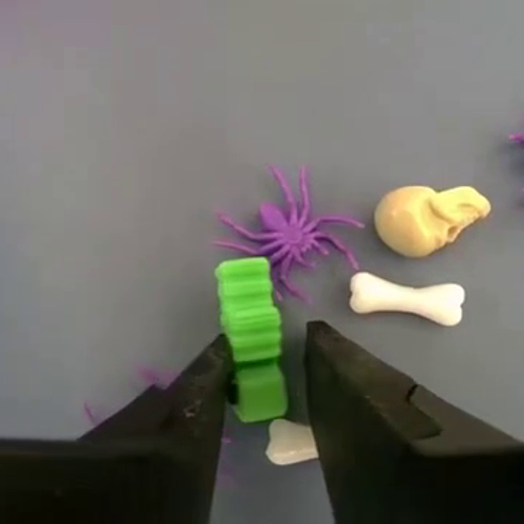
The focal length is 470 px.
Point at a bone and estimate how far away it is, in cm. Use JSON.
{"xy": [431, 303], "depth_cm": 10.5}
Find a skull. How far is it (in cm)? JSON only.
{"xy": [422, 216], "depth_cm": 10.4}
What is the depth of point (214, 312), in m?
0.113
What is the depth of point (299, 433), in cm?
10.4
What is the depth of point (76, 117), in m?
0.129
